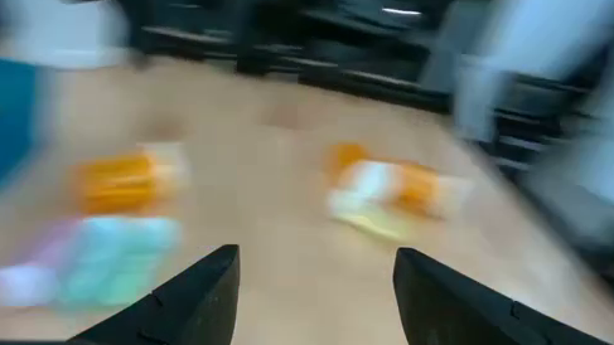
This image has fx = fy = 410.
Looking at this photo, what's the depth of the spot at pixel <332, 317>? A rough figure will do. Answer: 11 in
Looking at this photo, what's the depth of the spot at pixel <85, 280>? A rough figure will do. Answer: 9 in
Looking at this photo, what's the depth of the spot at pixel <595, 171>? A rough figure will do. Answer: 23 in
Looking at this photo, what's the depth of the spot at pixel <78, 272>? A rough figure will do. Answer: 9 in
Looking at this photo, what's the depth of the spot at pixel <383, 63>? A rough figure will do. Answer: 32 in
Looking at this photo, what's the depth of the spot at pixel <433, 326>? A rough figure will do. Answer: 3 in
